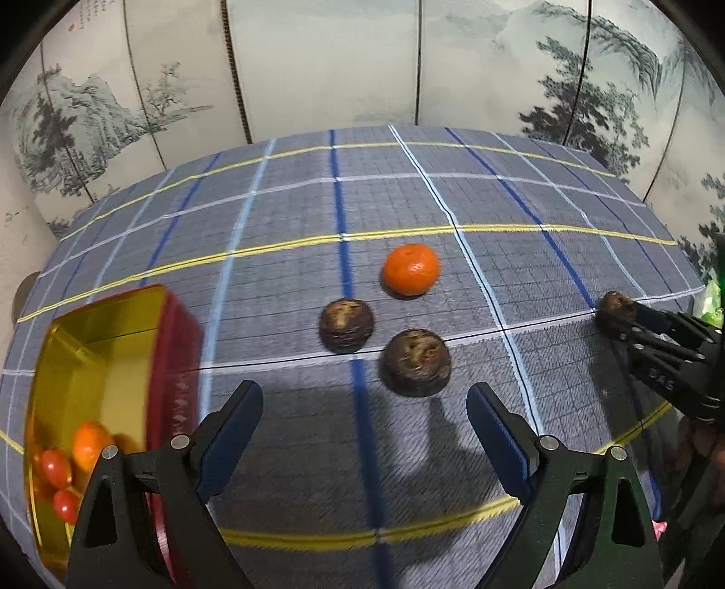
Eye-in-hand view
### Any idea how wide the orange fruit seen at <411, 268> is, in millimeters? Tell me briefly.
I'd estimate 38 millimeters.

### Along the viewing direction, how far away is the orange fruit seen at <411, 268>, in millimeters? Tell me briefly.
176 millimeters, roughly.

